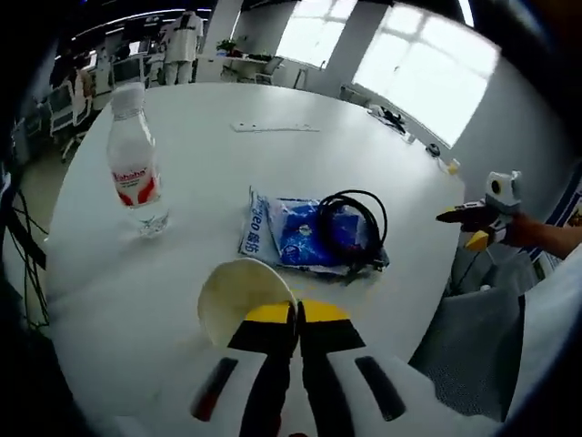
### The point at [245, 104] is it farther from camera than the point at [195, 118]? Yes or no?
yes

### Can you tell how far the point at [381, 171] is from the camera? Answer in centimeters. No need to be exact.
54

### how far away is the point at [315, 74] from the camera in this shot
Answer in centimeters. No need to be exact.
144

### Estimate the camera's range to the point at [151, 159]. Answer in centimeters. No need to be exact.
13

